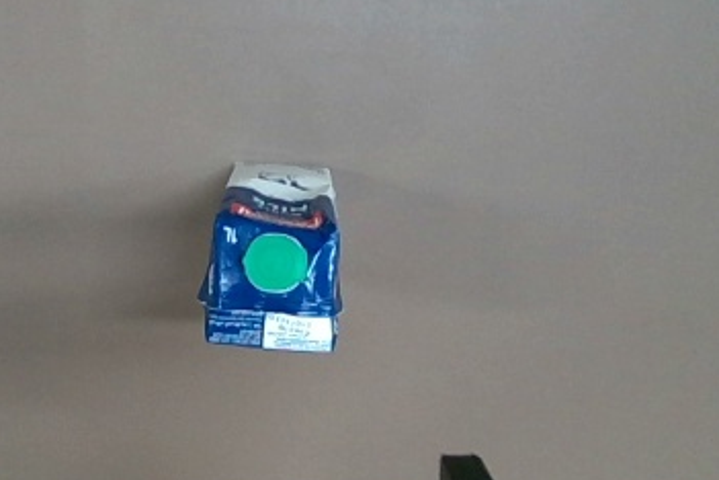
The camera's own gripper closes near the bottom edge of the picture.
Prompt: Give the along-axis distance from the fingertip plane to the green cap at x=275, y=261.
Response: 10.8 in from the fingertips.

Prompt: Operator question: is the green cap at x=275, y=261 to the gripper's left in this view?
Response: Nope.

